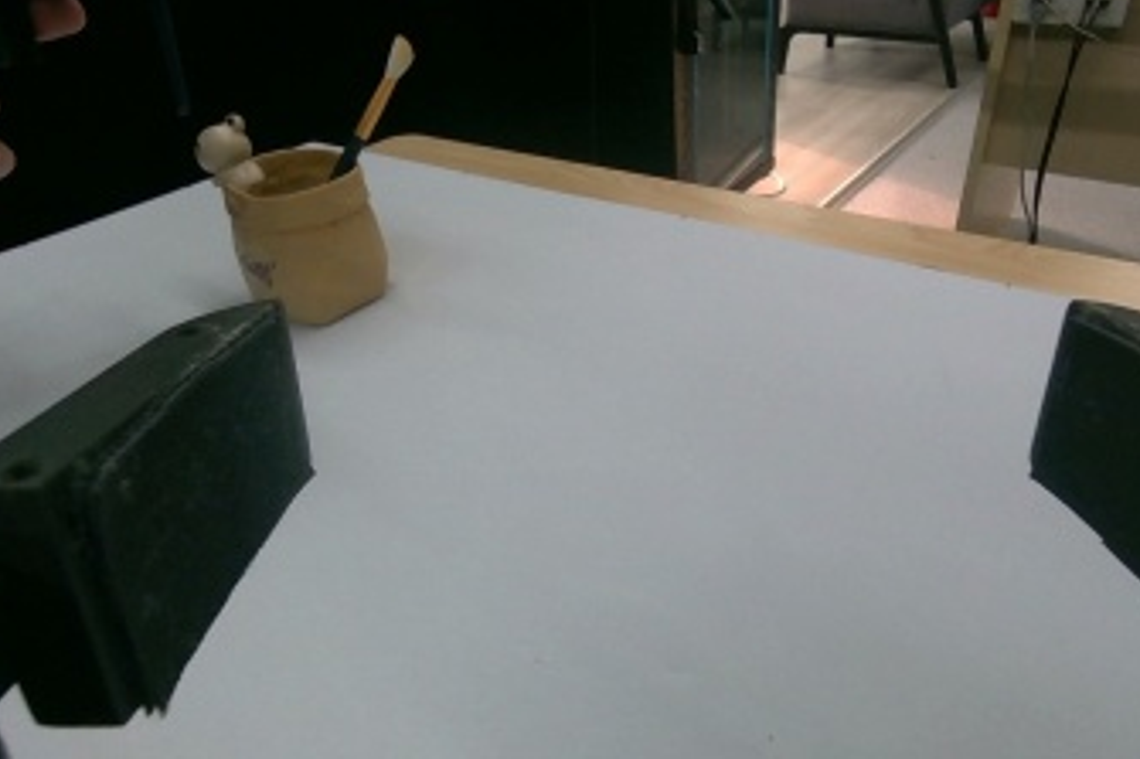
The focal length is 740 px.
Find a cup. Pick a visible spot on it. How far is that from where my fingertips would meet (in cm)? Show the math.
Where the fingertips would meet: at (685, 393), depth ≈ 11.2 cm
Cup: at (311, 250), depth ≈ 38.0 cm
Ahead = object depth − fingertip depth = 38.0 − 11.2 = 26.8 cm
Right of the fingertips ≈ -17.1 cm
Down from the fingertips ≈ -5.8 cm
Distance = √(ahead² + right² + down²) = √(26.8² + (-17.1)² + (-5.8)²) = 32.3 cm
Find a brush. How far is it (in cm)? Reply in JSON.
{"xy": [403, 52], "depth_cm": 37.6}
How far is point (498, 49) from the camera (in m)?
1.552
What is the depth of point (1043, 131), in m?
1.383
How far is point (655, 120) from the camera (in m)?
1.638
